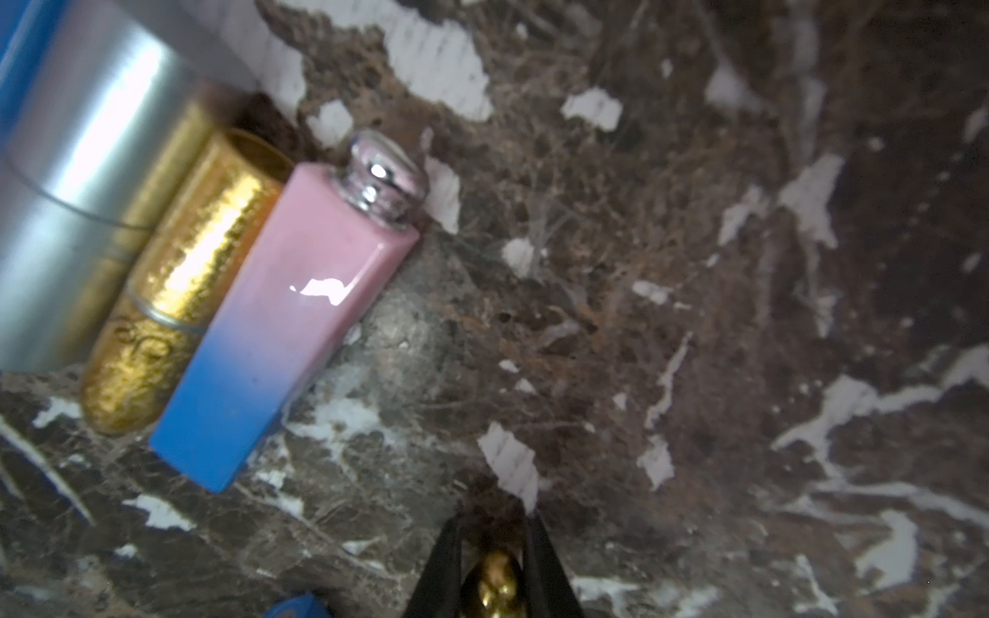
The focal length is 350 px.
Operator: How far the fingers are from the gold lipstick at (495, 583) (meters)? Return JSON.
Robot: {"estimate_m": 0.016}
